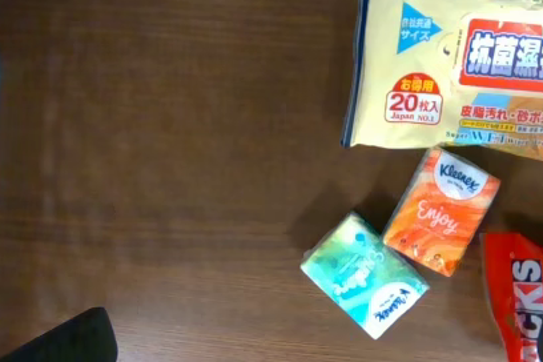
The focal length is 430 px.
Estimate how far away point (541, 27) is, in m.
0.276
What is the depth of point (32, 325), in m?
0.346
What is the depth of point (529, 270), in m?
0.270
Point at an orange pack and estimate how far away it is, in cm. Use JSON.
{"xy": [451, 190], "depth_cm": 29.0}
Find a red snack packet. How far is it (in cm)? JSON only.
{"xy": [534, 273], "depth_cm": 26.9}
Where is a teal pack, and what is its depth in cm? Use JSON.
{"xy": [371, 282], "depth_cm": 29.4}
